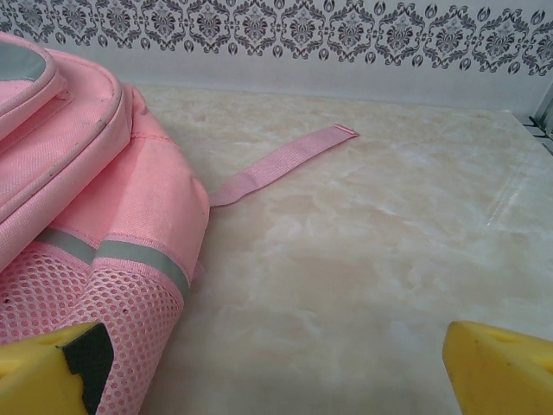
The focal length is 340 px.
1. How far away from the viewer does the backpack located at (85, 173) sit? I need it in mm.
169
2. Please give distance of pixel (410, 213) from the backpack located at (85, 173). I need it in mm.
228
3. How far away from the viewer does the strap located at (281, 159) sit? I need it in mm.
323
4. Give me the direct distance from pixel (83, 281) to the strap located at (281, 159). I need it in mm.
209
